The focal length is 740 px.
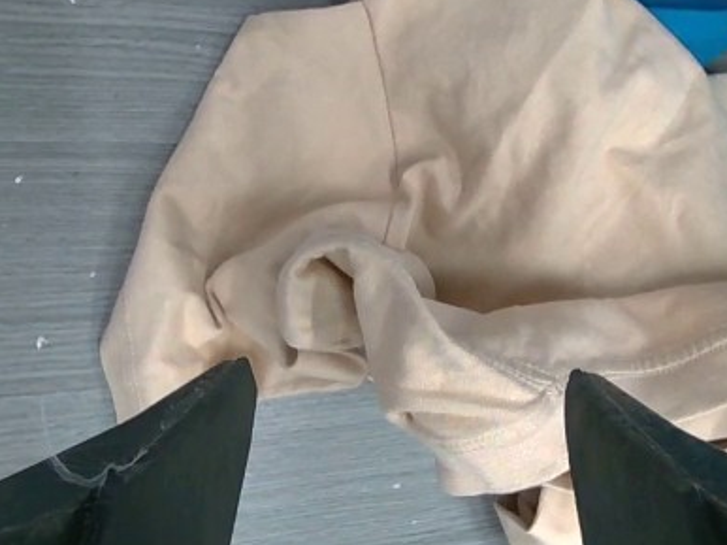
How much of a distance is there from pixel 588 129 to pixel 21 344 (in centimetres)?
24.2

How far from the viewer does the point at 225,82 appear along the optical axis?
0.306 metres

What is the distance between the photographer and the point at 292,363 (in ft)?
0.879

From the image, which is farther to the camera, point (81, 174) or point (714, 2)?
point (714, 2)

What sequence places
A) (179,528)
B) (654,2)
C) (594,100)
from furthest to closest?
(654,2) → (594,100) → (179,528)

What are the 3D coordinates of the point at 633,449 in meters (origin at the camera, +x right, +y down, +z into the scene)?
(0.038, 0.025, 0.100)

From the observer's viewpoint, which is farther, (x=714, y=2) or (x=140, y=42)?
(x=714, y=2)

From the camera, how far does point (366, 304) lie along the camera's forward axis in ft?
0.735

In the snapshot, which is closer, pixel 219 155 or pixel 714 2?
pixel 219 155

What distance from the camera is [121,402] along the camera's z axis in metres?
0.308

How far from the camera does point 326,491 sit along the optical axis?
35.5 cm

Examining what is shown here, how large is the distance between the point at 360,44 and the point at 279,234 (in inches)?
3.29

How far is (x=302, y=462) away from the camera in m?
0.350

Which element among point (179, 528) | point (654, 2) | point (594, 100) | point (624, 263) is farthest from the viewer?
point (654, 2)

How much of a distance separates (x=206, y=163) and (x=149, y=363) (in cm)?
8.2

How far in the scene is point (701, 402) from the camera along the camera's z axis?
0.256 meters

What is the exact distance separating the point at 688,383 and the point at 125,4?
0.861 ft

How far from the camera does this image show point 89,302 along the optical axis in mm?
313

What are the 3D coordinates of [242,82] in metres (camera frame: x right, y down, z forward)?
(-0.049, -0.077, 0.306)

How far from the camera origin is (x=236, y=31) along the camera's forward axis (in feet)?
1.037

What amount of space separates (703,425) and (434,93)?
17.9 centimetres

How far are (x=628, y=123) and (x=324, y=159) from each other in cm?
12.5

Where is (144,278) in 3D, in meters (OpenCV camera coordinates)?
(-0.085, 0.002, 0.295)
